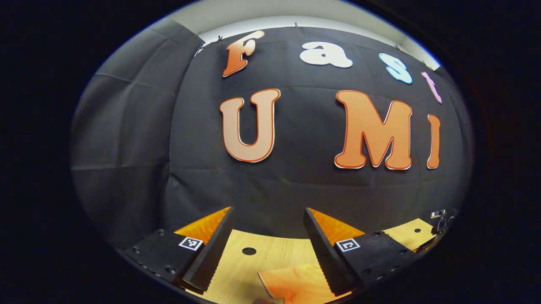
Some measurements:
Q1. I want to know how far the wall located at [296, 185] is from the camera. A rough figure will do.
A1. 19 inches.

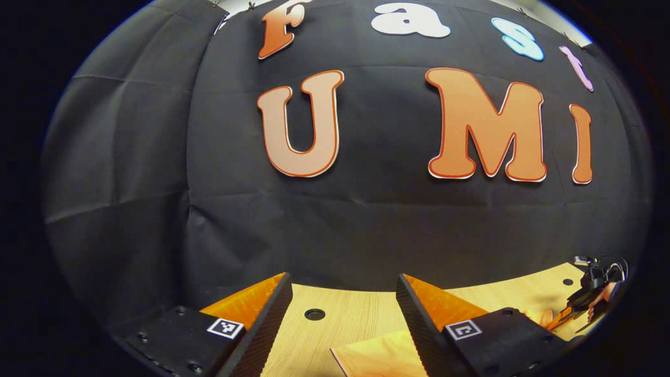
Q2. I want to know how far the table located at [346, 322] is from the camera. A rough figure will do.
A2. 16 inches.

